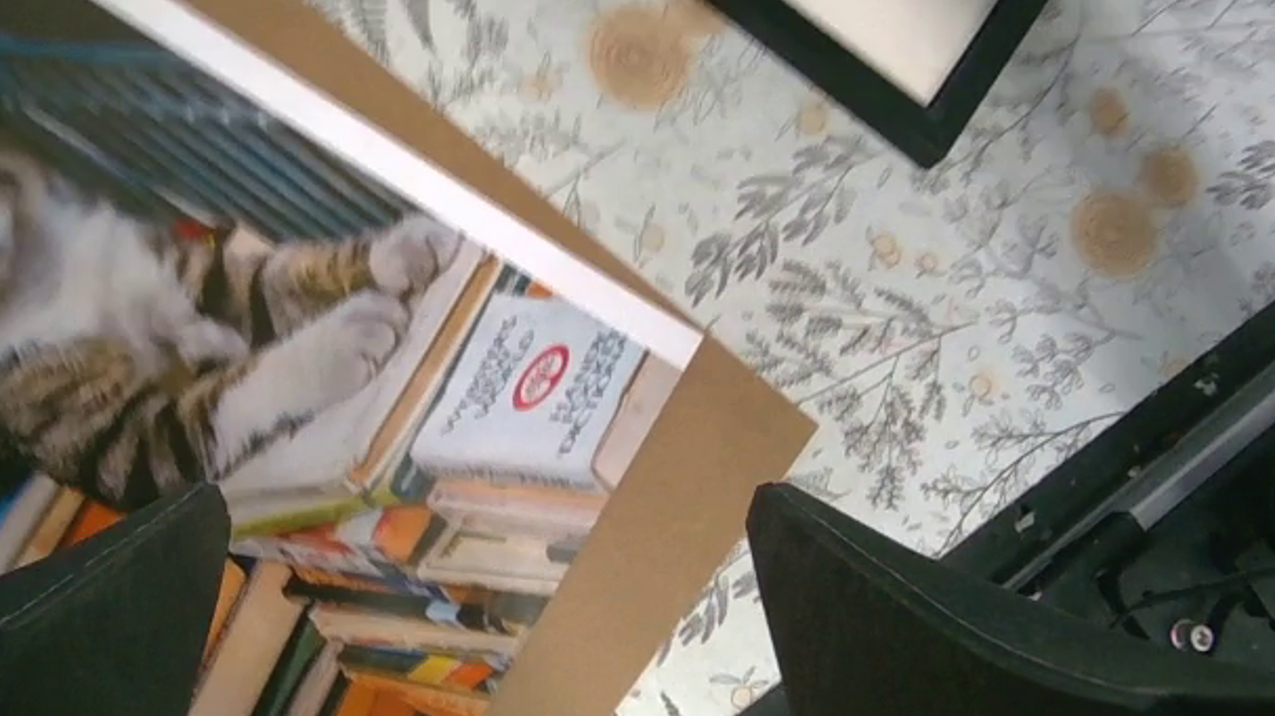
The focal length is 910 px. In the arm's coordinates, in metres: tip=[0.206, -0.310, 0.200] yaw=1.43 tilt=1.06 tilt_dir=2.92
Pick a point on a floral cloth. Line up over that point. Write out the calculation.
Floral cloth: at (969, 301)
Where the gripper would land: (423, 522)
Offset right in the image ≈ 0.223 m
Offset up in the image ≈ 0.092 m
Image right, in the arm's axes = (cos(yaw), sin(yaw)) = (cos(1.43), sin(1.43)) = (0.140, 0.990)
Image up, in the arm's axes = (-sin(yaw), cos(yaw)) = (-0.990, 0.140)
Move = offset right × image right + offset up × image up = 0.223 × (0.140, 0.990) + 0.092 × (-0.990, 0.140) = (-0.060, 0.234) m
New position = tip + move = (0.206, -0.310) + (-0.060, 0.234) = (0.146, -0.076) m
Length of the move = √((-0.060)² + 0.234²) = 0.242 m
Lined up before moving (within 0.02 m)? 0.242 ≥ 0.02, so no
